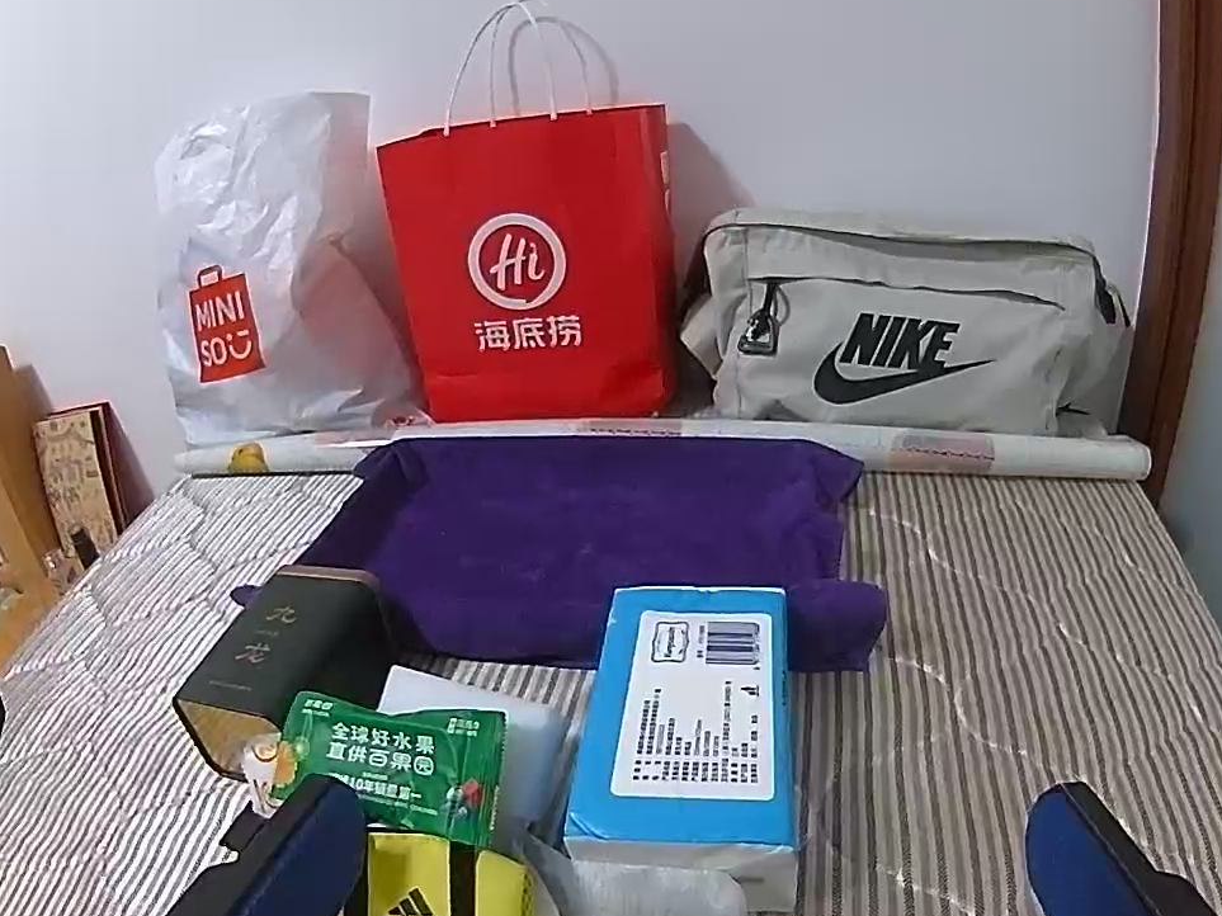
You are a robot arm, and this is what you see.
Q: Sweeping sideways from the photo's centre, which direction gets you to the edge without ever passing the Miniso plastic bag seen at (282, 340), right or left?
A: Right.
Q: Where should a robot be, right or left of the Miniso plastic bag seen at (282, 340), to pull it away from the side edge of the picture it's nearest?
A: Right.
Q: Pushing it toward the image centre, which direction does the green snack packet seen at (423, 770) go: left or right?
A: Right.
